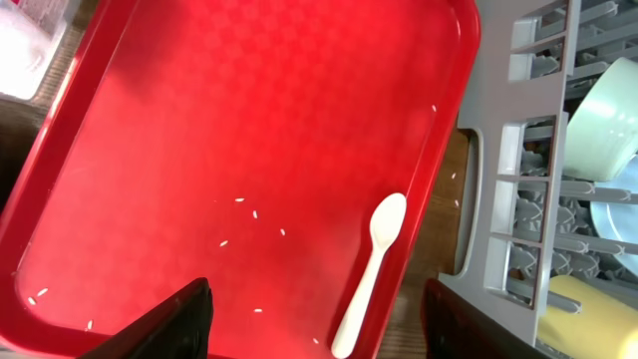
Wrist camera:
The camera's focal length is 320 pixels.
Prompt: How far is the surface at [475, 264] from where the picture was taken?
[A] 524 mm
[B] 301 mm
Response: [B]

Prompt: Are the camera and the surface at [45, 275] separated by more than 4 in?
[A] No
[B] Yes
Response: [B]

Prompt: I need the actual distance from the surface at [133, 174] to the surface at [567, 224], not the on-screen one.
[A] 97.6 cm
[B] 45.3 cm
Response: [B]

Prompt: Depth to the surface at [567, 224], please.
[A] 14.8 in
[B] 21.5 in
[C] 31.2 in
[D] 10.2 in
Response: [A]

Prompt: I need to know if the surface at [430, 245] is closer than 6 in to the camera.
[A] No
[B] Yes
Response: [A]

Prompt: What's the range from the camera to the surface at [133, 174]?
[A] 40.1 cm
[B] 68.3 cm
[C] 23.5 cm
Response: [C]

